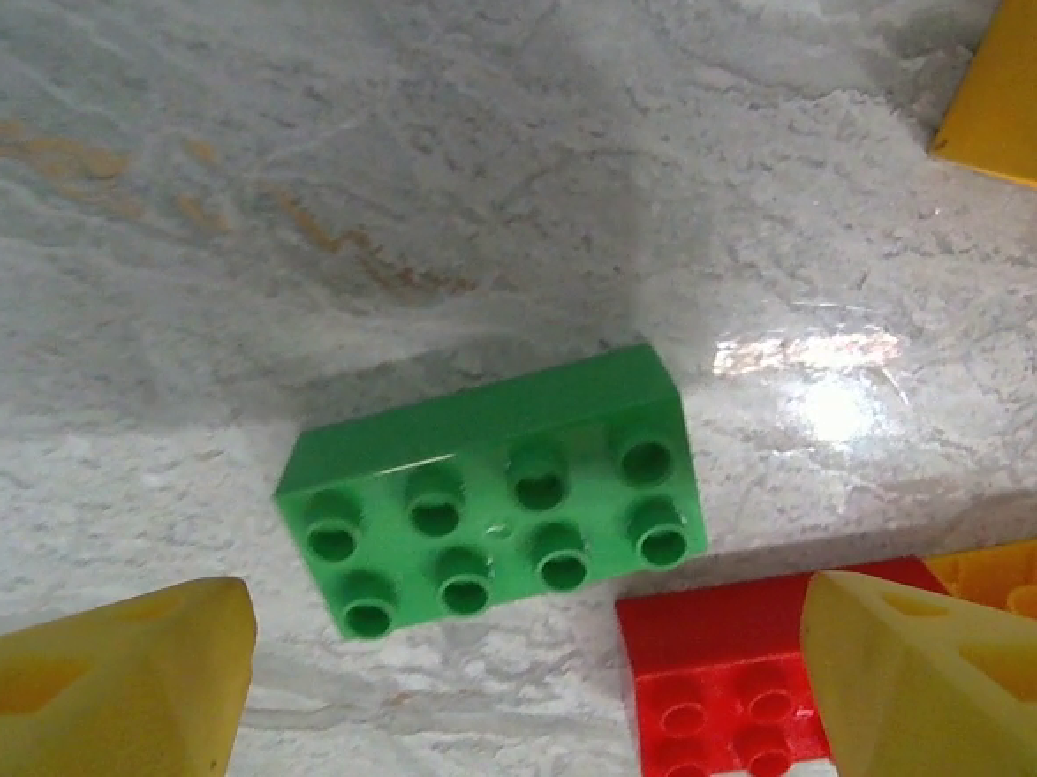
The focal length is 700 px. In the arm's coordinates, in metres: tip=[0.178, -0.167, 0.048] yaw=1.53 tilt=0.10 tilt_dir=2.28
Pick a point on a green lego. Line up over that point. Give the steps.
Green lego: pixel (493, 512)
Spot straight below the gripper: (515, 526)
Error right in the image ~ -0.004 m
Error up in the image ~ 0.003 m
Image right, in the arm's axes = (cos(yaw), sin(yaw)) = (cos(1.53), sin(1.53)) = (0.041, 0.999)
Image up, in the arm's axes = (-sin(yaw), cos(yaw)) = (-0.999, 0.041)
Move = error right * image right + error up * image up = -0.004 * (0.041, 0.999) + 0.003 * (-0.999, 0.041) = (-0.003, -0.004) m
Goal = tip + move = (0.178, -0.167) + (-0.003, -0.004) = (0.175, -0.171) m
Distance to move = sqrt((-0.003)**2 + (-0.004)**2) = 0.005 m
Lined up to begin with (within 0.02 m)? 0.005 < 0.02, so yes
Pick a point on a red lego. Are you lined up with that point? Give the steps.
Red lego: pixel (737, 689)
Spot straight below the gripper: (515, 526)
Error right in the image ~ 0.041 m
Error up in the image ~ -0.038 m
Image right, in the arm's axes = (cos(yaw), sin(yaw)) = (cos(1.53), sin(1.53)) = (0.041, 0.999)
Image up, in the arm's axes = (-sin(yaw), cos(yaw)) = (-0.999, 0.041)
Move = error right * image right + error up * image up = 0.041 * (0.041, 0.999) + (-0.038) * (-0.999, 0.041) = (0.040, 0.039) m
Goal = tip + move = (0.178, -0.167) + (0.040, 0.039) = (0.218, -0.128) m
Distance to move = sqrt(0.040**2 + 0.039**2) = 0.056 m
Lined up (within 0.02 m)? 0.056 >= 0.02, so no
